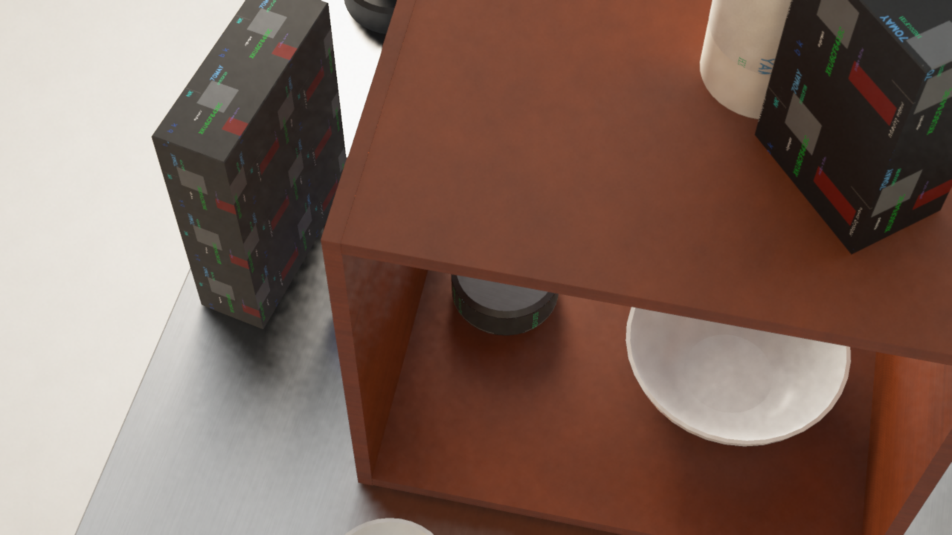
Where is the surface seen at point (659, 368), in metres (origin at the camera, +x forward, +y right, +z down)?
(1.133, 0.140, 0.077)

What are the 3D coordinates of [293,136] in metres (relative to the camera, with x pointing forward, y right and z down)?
(1.089, -0.134, -0.096)

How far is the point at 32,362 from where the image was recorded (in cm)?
183.9

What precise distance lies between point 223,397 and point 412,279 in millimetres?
175

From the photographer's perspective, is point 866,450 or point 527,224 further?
point 866,450

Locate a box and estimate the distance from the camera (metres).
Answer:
(256, 154), 1.034 metres

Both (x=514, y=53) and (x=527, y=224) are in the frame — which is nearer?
(x=527, y=224)

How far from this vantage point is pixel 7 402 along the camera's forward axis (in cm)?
181.0

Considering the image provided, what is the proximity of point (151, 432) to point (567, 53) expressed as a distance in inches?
17.98

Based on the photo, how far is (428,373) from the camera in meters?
1.143

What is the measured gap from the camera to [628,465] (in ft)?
3.619

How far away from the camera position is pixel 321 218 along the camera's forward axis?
1215 millimetres

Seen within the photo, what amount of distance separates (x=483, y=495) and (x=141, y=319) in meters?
0.899

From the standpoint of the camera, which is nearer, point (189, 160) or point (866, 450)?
point (189, 160)

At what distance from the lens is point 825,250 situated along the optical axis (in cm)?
82.4

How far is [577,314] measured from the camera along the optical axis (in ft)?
3.844

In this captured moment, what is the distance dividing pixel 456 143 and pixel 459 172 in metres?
0.021

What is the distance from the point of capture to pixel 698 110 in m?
0.876
